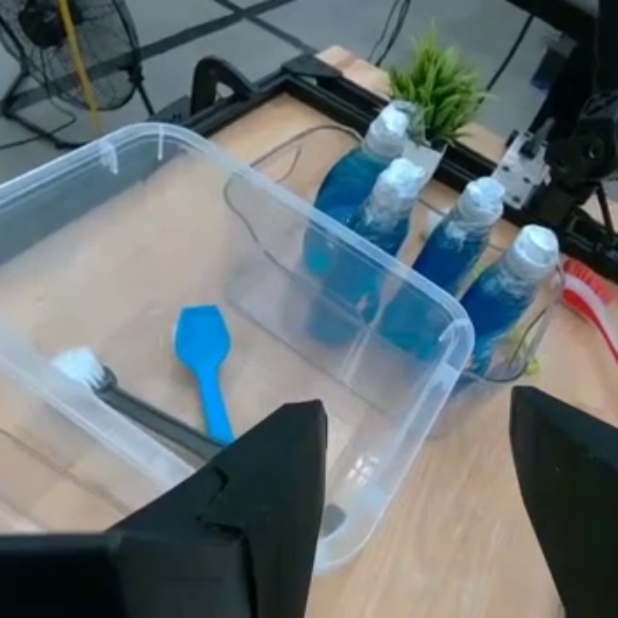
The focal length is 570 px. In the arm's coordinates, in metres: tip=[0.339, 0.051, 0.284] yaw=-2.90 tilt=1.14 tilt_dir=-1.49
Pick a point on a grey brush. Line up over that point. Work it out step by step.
Grey brush: at (81, 358)
Where the gripper would land: below the picture
Error right in the picture ≈ -0.119 m
Error up in the picture ≈ 0.172 m
Picture right, in the arm's axes = (cos(yaw), sin(yaw)) = (cos(-2.90), sin(-2.90)) = (-0.971, -0.239)
Picture up, in the arm's axes = (-sin(yaw), cos(yaw)) = (0.239, -0.971)
Move = error right × picture right + error up × picture up = -0.119 × (-0.971, -0.239) + 0.172 × (0.239, -0.971) = (0.157, -0.139) m
Goal = tip + move = (0.339, 0.051) + (0.157, -0.139) = (0.496, -0.088) m
Distance to move = √(0.157² + (-0.139)²) = 0.210 m
Already lined up (within 0.02 m)? 0.210 ≥ 0.02, so no
